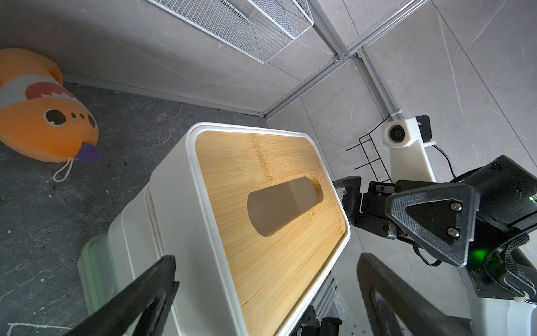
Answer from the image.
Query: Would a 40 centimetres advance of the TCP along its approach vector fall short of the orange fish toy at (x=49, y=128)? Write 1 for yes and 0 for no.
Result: 0
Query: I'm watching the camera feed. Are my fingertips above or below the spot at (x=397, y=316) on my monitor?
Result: above
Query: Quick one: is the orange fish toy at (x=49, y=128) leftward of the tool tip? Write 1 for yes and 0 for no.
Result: 1
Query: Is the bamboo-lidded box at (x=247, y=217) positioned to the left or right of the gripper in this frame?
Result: left
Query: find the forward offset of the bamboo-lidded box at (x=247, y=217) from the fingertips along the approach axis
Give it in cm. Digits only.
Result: 3
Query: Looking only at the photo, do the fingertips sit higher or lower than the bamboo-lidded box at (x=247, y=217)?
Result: lower
